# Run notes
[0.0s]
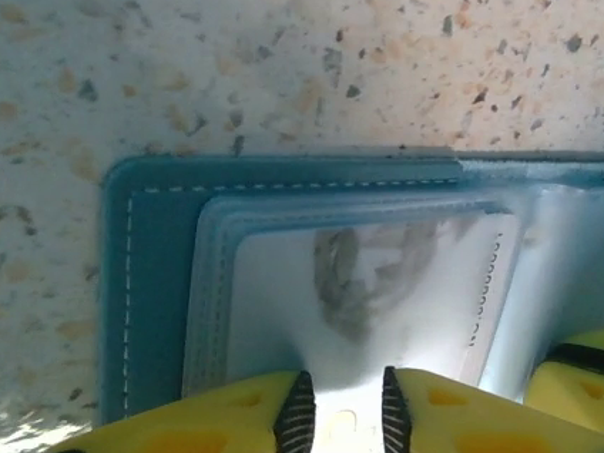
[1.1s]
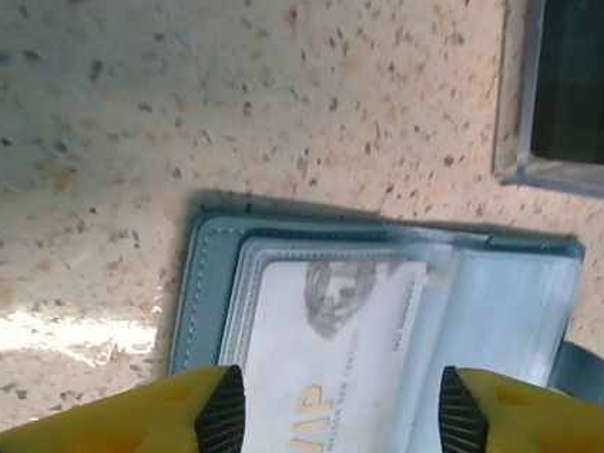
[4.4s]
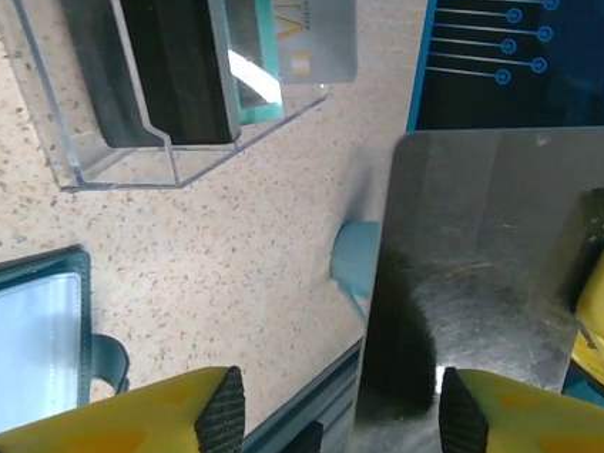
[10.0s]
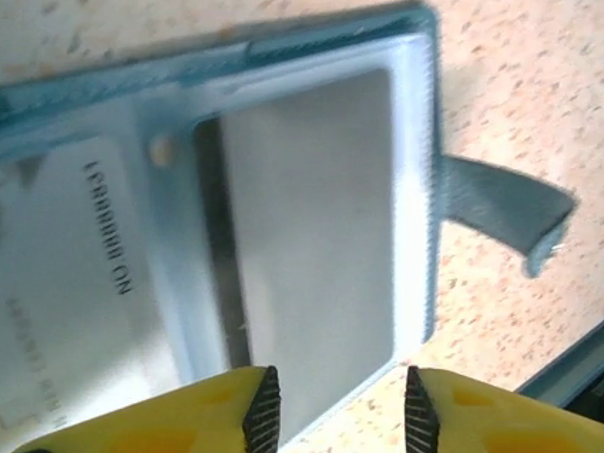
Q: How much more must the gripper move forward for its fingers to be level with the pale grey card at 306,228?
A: approx. 3.7 centimeters
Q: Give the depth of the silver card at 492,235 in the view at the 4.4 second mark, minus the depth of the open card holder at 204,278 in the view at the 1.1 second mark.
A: -3.9 centimeters
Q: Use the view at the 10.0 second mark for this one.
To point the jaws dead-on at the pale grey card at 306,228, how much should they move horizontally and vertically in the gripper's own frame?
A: left 0.8 centimeters, then up 1.0 centimeters
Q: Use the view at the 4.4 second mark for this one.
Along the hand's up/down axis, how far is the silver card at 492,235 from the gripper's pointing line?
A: up 2.3 centimeters
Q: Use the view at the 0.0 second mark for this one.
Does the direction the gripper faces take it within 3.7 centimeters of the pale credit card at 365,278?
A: yes
